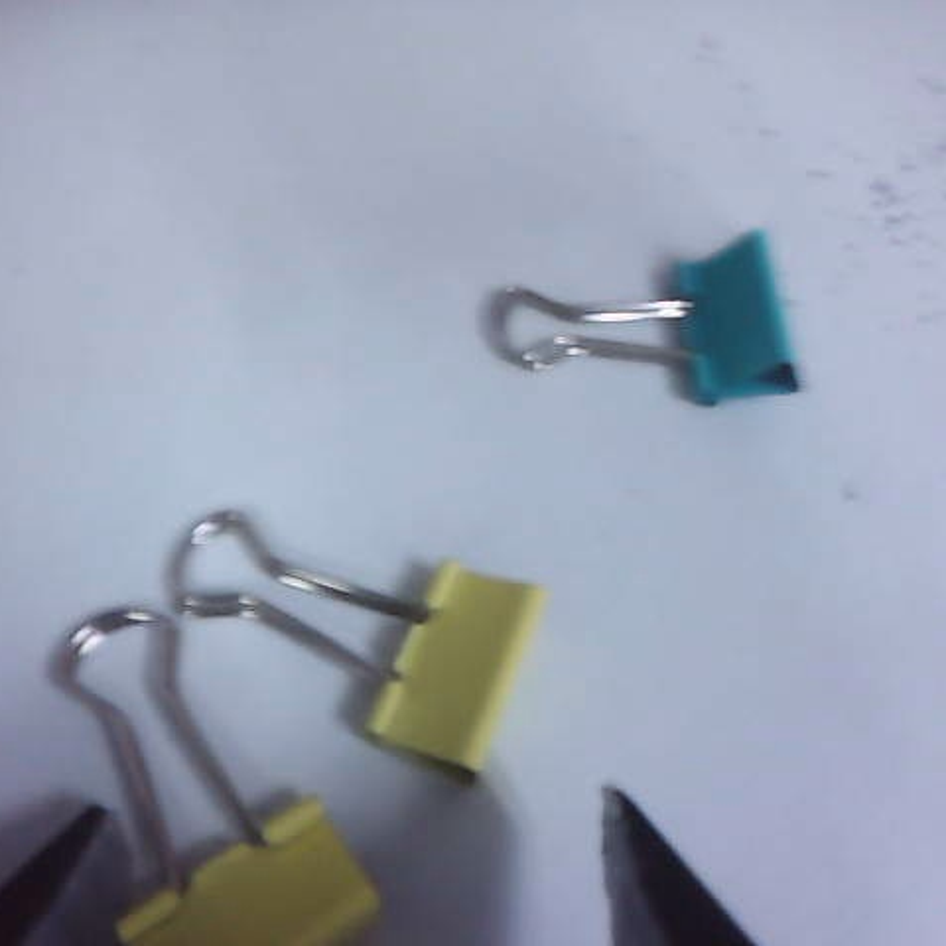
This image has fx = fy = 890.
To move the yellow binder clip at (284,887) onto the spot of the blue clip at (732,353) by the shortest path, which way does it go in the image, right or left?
right

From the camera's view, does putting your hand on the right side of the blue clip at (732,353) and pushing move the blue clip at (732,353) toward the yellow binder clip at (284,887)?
yes

